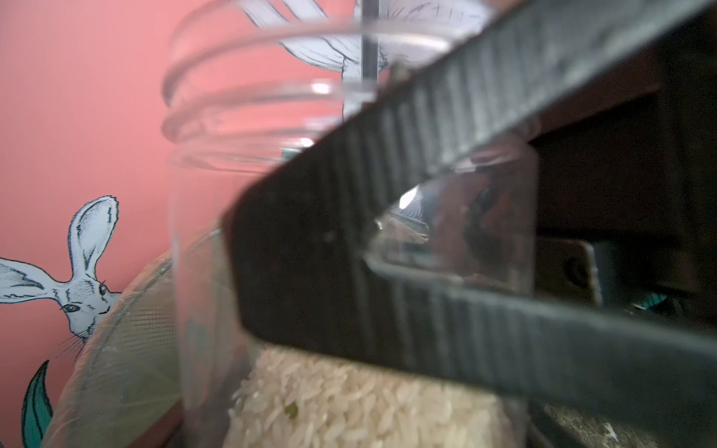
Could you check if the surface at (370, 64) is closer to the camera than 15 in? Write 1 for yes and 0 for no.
0
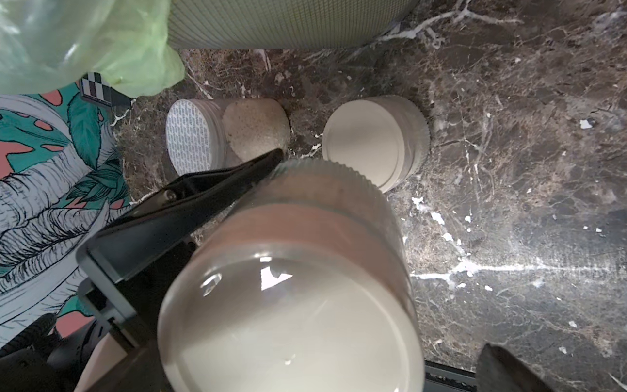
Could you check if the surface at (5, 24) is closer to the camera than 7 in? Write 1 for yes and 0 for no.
1
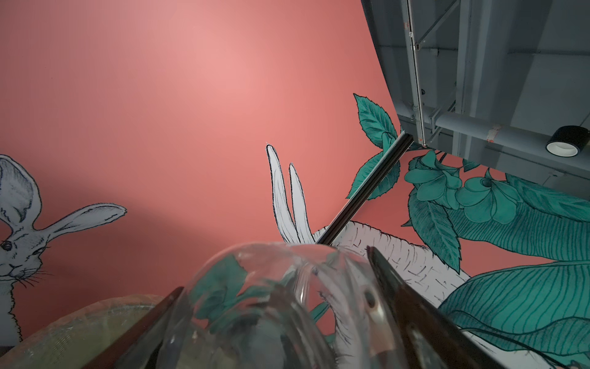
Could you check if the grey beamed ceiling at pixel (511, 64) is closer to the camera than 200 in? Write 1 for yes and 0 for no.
1
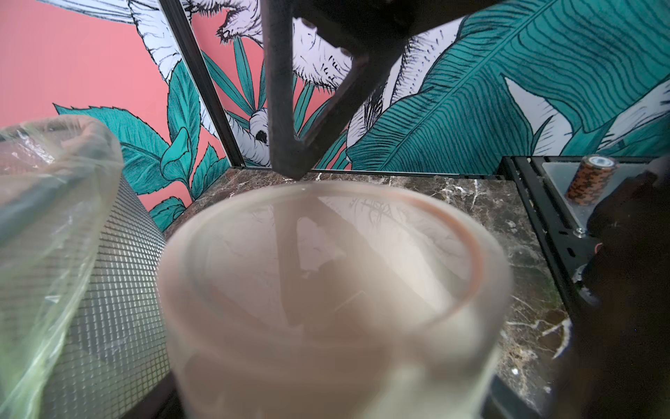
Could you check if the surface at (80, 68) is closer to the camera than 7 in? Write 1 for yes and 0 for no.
0
